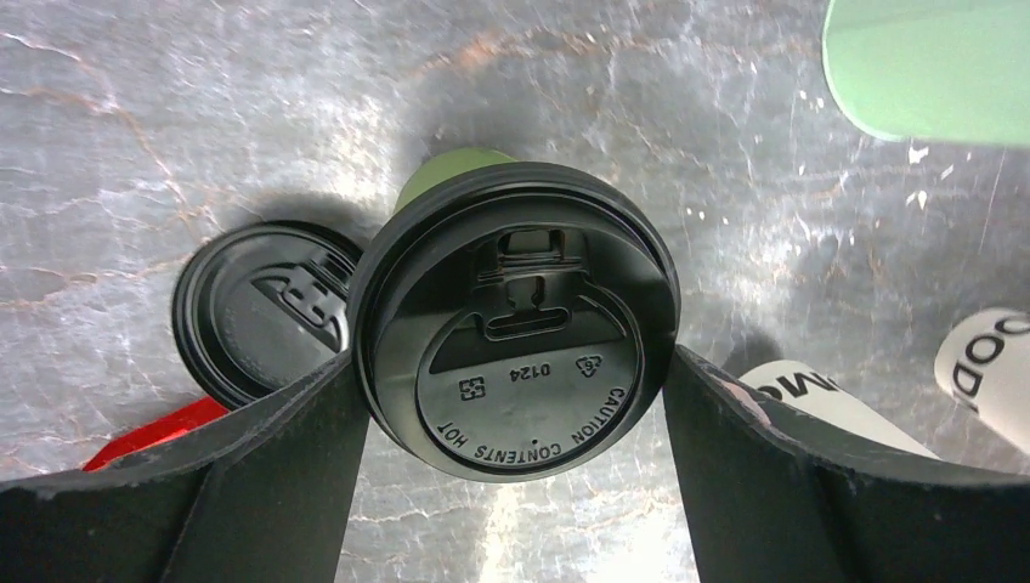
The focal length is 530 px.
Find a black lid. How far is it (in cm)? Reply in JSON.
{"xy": [513, 309], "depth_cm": 12.4}
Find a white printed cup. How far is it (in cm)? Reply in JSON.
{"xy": [785, 379], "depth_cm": 28.9}
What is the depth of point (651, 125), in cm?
25.1
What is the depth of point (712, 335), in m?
0.294
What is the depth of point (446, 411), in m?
0.131
